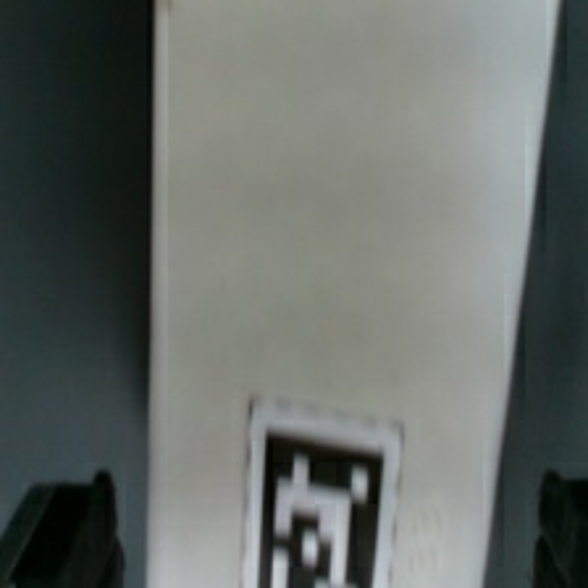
Estimate, in the real 3D scene, the distance from point x=203, y=528 to point x=476, y=408. Answer in meters. Digits only.
0.044
Estimate, in the real 3D scene, the distance from point x=279, y=368 to point x=295, y=69. Answer in meters. Digits only.
0.025
Estimate, in the real 3D scene, the distance from point x=132, y=523 to point x=40, y=452. Answer in meters. Digits only.
0.024
I want to know how far point x=69, y=148 is from the camera. Answer in meters. Digits only.
0.093
What's the z-distance of point x=295, y=69 from the camera? Answer in meters. Digits only.
0.058
How far does the camera sit from point x=132, y=523? Answer in meters. Digits only.
0.106
